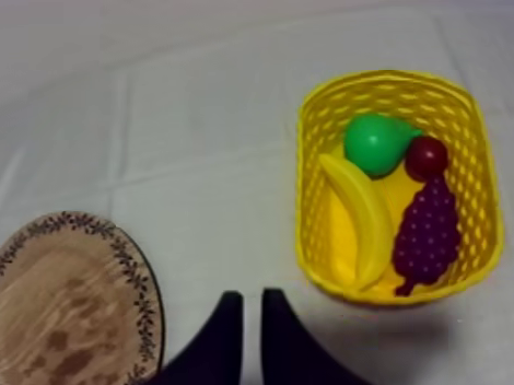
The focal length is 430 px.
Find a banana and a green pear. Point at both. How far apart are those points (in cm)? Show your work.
Banana: pixel (359, 219), depth ≈ 43.5 cm
Green pear: pixel (376, 142), depth ≈ 42.1 cm
Gap in the image plane ≈ 8.0 cm
Depth gap = 43.5 − 42.1 = 1.4 cm
Straight-line distance = √(gap in the image plane² + depth gap²) = √(8.0² + 1.4²) = 8.1 cm
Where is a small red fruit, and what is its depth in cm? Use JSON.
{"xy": [425, 159], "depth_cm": 42.4}
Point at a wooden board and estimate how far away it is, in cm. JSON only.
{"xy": [63, 313], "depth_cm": 46.9}
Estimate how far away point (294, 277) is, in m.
0.44
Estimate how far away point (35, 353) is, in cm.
45.7
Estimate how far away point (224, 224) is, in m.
0.48
